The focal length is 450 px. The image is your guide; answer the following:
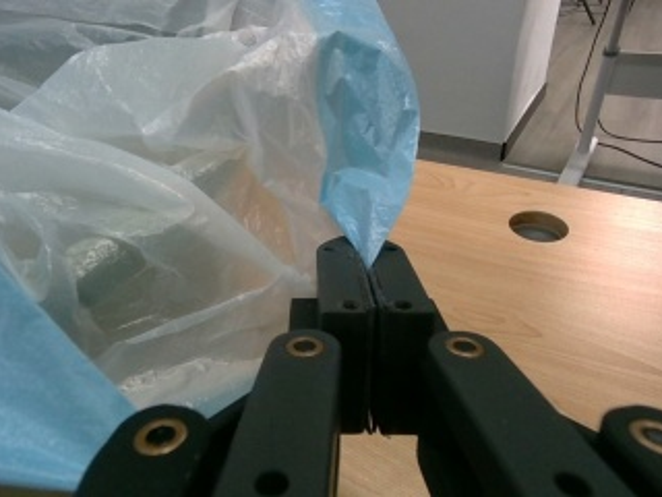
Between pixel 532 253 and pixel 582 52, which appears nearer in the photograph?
pixel 532 253

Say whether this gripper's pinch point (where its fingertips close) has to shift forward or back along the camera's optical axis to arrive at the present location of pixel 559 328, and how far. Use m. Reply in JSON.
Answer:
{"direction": "forward", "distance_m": 0.201}

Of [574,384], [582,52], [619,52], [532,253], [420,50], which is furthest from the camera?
[582,52]

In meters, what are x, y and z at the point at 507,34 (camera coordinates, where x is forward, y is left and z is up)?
(1.570, -0.613, 0.743)

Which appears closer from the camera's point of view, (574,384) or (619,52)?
(574,384)

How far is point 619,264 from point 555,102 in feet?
7.006

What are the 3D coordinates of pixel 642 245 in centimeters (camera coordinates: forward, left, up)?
(37.8, -25.8, 0.3)

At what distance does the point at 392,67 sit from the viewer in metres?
0.127

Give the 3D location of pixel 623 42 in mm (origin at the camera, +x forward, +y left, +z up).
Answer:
(2842, -1826, 1286)

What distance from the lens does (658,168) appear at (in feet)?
5.434

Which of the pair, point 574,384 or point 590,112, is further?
point 590,112

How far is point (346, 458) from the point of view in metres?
0.251

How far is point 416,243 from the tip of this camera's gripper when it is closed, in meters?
0.299

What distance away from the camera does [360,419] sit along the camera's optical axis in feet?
0.280

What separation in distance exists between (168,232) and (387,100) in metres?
0.085

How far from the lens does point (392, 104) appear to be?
130 mm

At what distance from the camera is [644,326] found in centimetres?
31.0

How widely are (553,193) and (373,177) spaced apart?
381mm

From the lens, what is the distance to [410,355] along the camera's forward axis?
8.2 cm

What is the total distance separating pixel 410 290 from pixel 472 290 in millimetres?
278

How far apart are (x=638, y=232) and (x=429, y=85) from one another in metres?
1.550

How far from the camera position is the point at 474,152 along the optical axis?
5.958ft

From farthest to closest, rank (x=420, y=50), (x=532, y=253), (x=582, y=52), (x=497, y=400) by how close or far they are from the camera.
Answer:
(x=582, y=52) > (x=420, y=50) > (x=532, y=253) > (x=497, y=400)

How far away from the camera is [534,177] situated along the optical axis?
65.21 inches

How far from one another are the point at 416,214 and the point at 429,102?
60.48 inches

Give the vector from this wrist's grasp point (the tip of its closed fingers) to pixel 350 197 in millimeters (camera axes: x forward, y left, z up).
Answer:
(20, 0, 21)

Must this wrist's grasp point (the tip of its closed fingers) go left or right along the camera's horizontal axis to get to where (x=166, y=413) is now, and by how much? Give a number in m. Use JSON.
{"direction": "left", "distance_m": 0.027}
